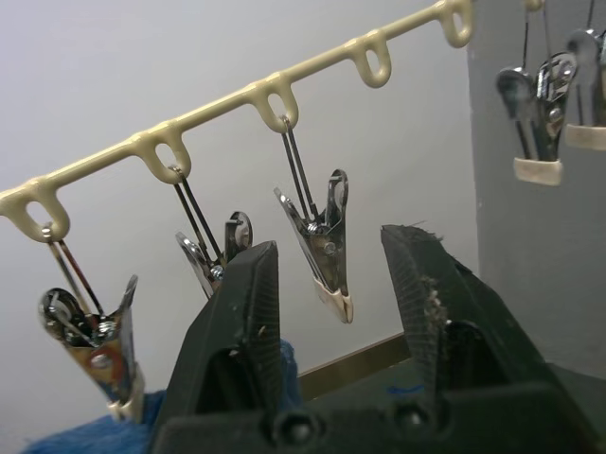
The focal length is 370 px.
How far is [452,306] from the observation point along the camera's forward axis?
67 mm

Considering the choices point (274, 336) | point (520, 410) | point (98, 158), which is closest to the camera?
point (520, 410)

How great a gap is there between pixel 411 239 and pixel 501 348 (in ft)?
0.10

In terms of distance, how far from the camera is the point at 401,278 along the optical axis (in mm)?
84

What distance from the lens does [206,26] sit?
0.64m

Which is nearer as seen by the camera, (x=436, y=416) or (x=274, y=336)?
(x=436, y=416)

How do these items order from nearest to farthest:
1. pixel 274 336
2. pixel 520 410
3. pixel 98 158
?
pixel 520 410 → pixel 274 336 → pixel 98 158

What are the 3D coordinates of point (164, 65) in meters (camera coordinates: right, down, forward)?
(-0.244, -0.282, 0.639)

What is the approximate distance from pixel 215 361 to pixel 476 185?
91.1cm

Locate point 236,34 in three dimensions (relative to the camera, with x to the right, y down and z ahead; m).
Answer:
(-0.122, -0.345, 0.655)

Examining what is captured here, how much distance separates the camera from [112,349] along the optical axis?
217 mm

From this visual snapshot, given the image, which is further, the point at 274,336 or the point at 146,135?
the point at 146,135

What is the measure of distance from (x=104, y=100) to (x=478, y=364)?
719 mm

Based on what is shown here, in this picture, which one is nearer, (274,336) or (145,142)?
(274,336)

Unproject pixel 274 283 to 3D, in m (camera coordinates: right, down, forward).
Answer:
(-0.007, 0.013, 0.091)

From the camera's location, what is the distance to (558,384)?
0.195 feet

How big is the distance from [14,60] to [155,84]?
0.680ft

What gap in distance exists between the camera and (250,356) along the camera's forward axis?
0.07 meters

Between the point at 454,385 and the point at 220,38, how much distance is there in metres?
0.71

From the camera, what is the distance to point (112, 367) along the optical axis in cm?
21.9

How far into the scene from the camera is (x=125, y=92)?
0.64 meters

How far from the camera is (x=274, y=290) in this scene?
3.49 inches

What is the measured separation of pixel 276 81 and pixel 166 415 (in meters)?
0.19
